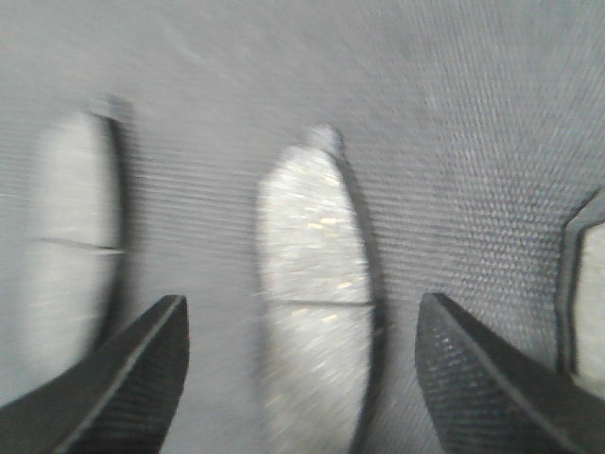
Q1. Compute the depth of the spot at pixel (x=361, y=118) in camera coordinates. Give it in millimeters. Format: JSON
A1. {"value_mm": 168}

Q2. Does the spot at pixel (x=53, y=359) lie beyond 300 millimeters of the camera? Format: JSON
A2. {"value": false}

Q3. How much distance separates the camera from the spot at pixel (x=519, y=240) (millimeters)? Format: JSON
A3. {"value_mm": 150}

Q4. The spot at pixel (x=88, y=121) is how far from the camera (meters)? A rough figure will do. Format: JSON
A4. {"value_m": 0.21}

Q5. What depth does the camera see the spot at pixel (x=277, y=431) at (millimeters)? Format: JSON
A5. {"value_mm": 174}

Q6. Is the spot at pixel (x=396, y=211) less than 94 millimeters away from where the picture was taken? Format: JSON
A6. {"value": false}

